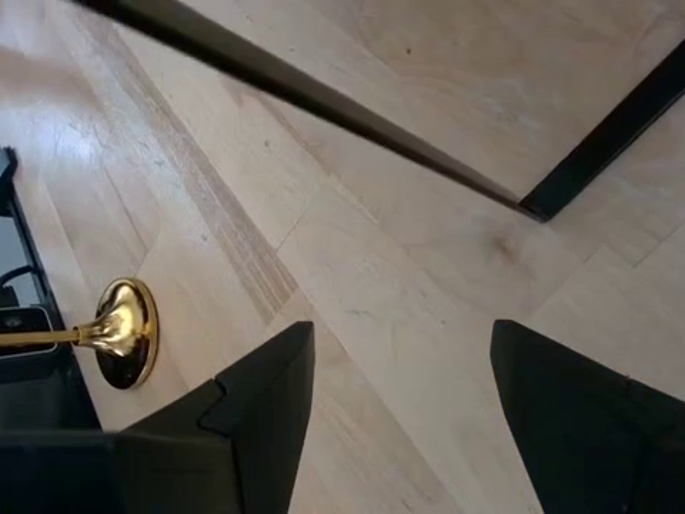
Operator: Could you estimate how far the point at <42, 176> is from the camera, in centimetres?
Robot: ~38.6 cm.
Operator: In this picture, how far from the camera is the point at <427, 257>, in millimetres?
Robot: ~169 mm.
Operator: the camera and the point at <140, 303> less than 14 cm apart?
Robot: No.
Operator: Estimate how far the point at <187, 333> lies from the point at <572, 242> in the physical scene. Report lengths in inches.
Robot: ~7.8 in.
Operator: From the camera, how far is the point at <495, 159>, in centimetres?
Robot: ~15.5 cm.
